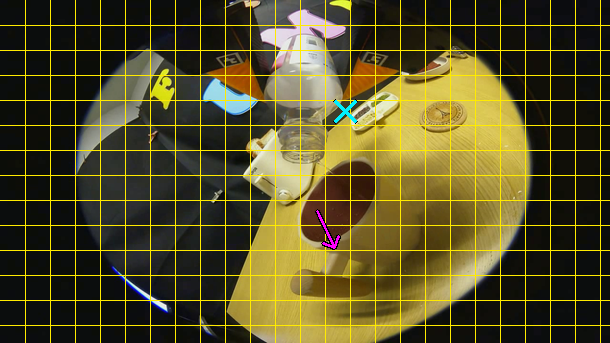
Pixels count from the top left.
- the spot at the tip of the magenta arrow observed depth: 3.2 in
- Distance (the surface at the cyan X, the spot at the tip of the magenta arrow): 23.2 in
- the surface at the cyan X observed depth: 22.2 in
